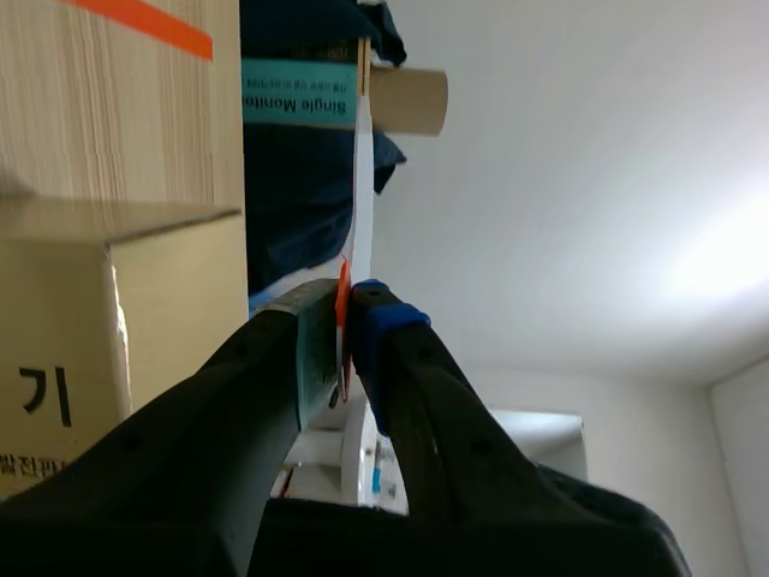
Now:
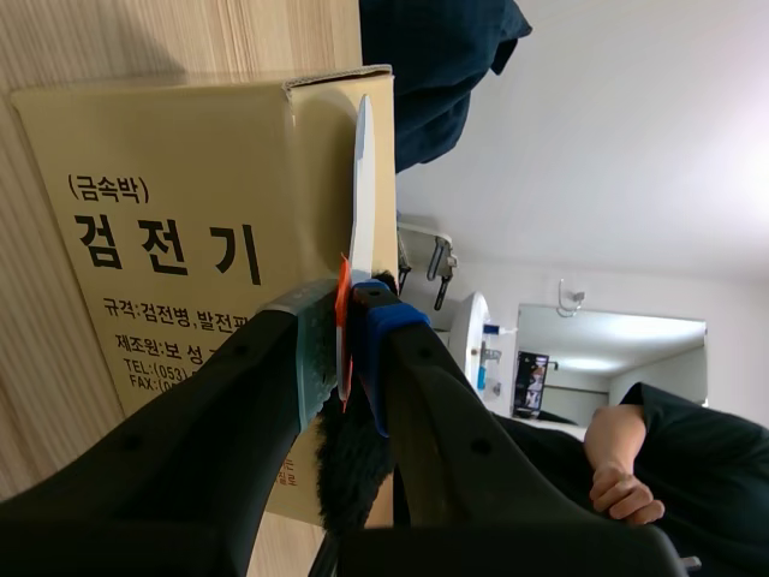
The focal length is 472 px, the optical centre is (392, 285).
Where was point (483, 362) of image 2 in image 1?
[378, 463]
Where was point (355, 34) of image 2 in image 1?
[237, 154]
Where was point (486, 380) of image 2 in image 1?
[381, 482]
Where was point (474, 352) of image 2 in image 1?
[368, 452]
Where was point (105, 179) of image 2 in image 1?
out of view
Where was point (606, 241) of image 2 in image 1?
[490, 340]
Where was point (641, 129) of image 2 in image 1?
[512, 242]
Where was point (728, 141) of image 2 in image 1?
[582, 256]
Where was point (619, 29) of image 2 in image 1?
[488, 160]
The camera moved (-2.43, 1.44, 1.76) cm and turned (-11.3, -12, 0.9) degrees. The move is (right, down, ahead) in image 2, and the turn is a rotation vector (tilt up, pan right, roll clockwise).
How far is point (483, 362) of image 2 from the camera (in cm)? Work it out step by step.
Same point in image 1: (378, 463)
Lens distortion: small
Without the rotation = (378, 463) rotated by (11.3, 12, -0.9) degrees = (478, 364)
Shift in x = 478 − 483 = -5 px, too small to triangulate
Depth by eye ≈ 253.7 cm
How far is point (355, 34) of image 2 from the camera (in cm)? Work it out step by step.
Same point in image 1: (237, 154)
Lens distortion: small
Without the rotation = (237, 154) rotated by (11.3, 12, -0.9) degrees = (331, 57)
Shift in x = 331 − 355 = -24 px
Pixels from centre = 331 − 392 = -61 px
Depth = (focal length × move right − pixels from centre × move ahead) ÷ shift = (472 × (-2.43) − (-61) × 1.76) ÷ (-24) = (-1146.96 − (-107.36)) ÷ (-24) = -1039.6 ÷ (-24) = 43.3 cm
